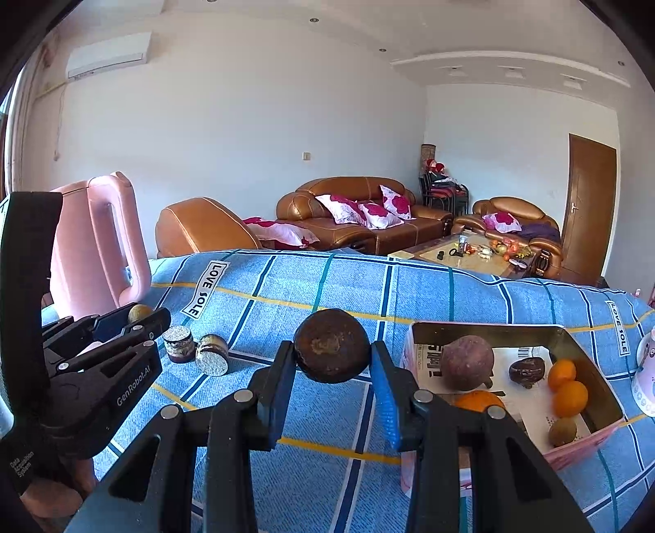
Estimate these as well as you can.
Which one's further back, the purplish round fruit near (467, 363) or the dark brown round fruit near (333, 347)? Return JSON.
Answer:
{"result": "purplish round fruit"}
From where the camera stands, is the open pink box or the small dark fruit near (527, 371) closer? Return JSON.
Answer:
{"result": "small dark fruit"}
What's the actual width across the dark brown round fruit near (333, 347) in centimeters? Return JSON.
Answer:
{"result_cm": 3.3}
